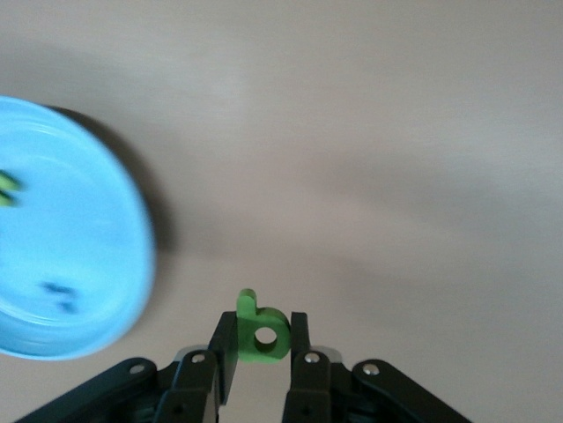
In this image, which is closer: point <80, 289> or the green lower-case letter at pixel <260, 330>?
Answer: green lower-case letter at pixel <260, 330>
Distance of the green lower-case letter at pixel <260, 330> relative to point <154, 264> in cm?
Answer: 14.5
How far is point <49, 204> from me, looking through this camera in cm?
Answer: 26.1
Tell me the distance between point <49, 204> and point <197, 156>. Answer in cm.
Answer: 12.2
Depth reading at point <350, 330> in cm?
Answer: 27.1
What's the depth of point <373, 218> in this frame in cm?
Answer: 24.8
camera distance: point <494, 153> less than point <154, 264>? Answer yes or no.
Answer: yes
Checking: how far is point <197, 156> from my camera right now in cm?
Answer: 24.8
